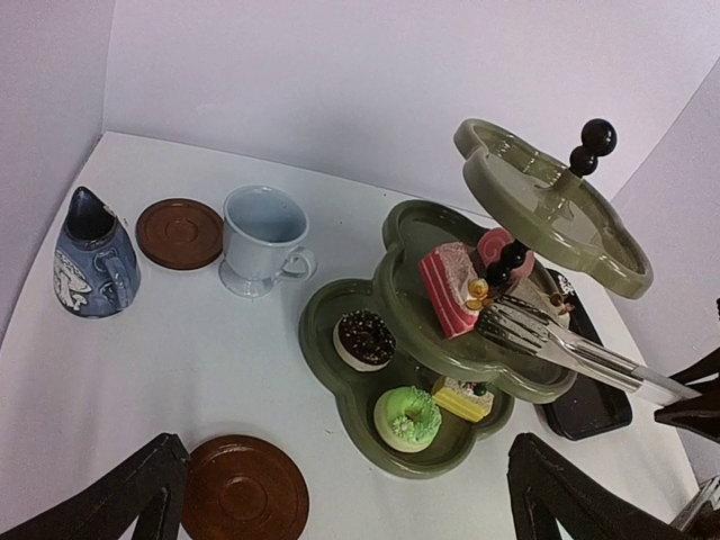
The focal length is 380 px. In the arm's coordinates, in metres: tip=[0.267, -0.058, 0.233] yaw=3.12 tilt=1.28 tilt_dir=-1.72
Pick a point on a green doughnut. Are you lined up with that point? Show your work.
Green doughnut: at (408, 419)
Going straight down, the gripper lands at: (229, 528)
Error right in the image ≈ 0.158 m
Error up in the image ≈ 0.123 m
Image right, in the arm's axes = (cos(yaw), sin(yaw)) = (cos(3.12), sin(3.12)) = (-1.000, 0.022)
Image up, in the arm's axes = (-sin(yaw), cos(yaw)) = (-0.022, -1.000)
Move = error right × image right + error up × image up = 0.158 × (-1.000, 0.022) + 0.123 × (-0.022, -1.000) = (-0.161, -0.120) m
Target = tip + move = (0.267, -0.058) + (-0.161, -0.120) = (0.106, -0.178) m
Length of the move = √((-0.161)² + (-0.120)²) = 0.201 m
Lined up (within 0.02 m)? 0.201 ≥ 0.02, so no
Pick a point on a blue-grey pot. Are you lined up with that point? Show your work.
Blue-grey pot: at (96, 272)
Going straight down, the gripper lands at: (229, 528)
Error right in the image ≈ -0.162 m
Error up in the image ≈ 0.168 m
Image right, in the arm's axes = (cos(yaw), sin(yaw)) = (cos(3.12), sin(3.12)) = (-1.000, 0.022)
Image up, in the arm's axes = (-sin(yaw), cos(yaw)) = (-0.022, -1.000)
Move = error right × image right + error up × image up = -0.162 × (-1.000, 0.022) + 0.168 × (-0.022, -1.000) = (0.158, -0.172) m
Target = tip + move = (0.267, -0.058) + (0.158, -0.172) = (0.425, -0.230) m
Length of the move = √(0.158² + (-0.172)²) = 0.234 m
Lined up (within 0.02 m)? 0.234 ≥ 0.02, so no
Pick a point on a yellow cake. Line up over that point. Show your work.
Yellow cake: at (468, 399)
Going straight down, the gripper lands at: (229, 528)
Error right in the image ≈ 0.225 m
Error up in the image ≈ 0.146 m
Image right, in the arm's axes = (cos(yaw), sin(yaw)) = (cos(3.12), sin(3.12)) = (-1.000, 0.022)
Image up, in the arm's axes = (-sin(yaw), cos(yaw)) = (-0.022, -1.000)
Move = error right × image right + error up × image up = 0.225 × (-1.000, 0.022) + 0.146 × (-0.022, -1.000) = (-0.228, -0.141) m
Target = tip + move = (0.267, -0.058) + (-0.228, -0.141) = (0.039, -0.199) m
Length of the move = √((-0.228)² + (-0.141)²) = 0.268 m
Lined up already (within 0.02 m)? 0.268 ≥ 0.02, so no
